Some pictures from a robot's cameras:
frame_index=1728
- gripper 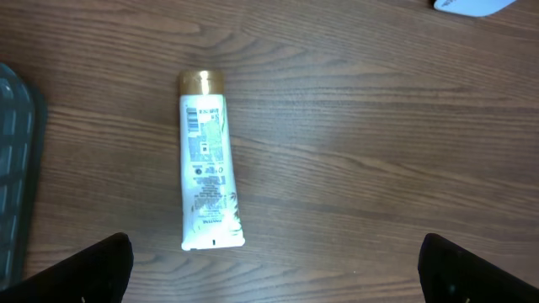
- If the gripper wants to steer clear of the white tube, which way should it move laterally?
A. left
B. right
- B
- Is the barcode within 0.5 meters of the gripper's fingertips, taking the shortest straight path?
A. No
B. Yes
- B
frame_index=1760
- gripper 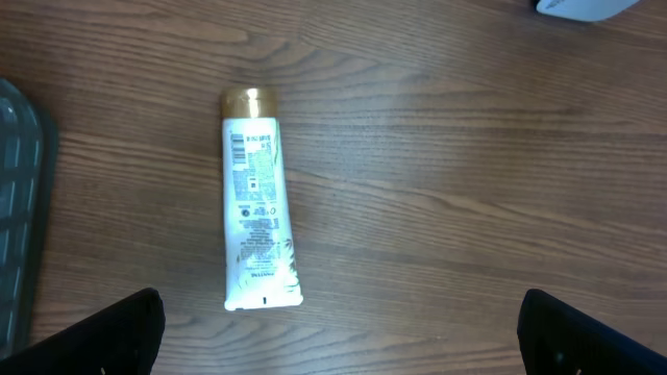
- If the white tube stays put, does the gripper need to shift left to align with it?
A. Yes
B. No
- A
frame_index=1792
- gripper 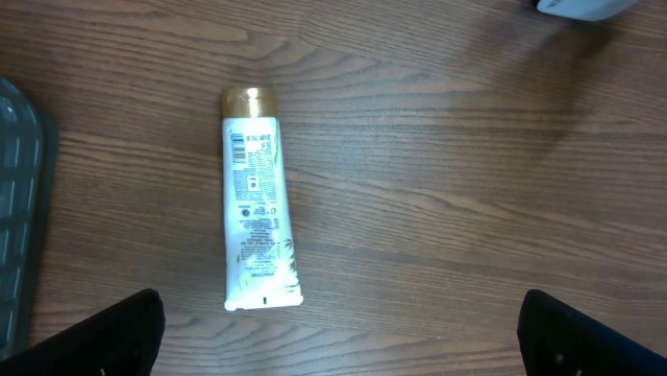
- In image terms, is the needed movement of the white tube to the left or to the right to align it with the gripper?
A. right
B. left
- A
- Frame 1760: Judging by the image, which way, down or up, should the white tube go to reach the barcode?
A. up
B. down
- A
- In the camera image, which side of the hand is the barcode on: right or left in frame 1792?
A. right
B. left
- B
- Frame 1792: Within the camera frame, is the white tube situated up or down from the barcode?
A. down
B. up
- A
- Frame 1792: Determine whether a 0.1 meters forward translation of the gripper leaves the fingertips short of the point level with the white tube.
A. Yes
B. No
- A
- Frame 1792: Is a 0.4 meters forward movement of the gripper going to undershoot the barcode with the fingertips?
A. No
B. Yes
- A
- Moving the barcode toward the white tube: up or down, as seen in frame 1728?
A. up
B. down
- B
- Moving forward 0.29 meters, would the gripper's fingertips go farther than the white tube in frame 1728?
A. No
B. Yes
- B
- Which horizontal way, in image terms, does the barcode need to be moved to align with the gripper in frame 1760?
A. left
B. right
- B
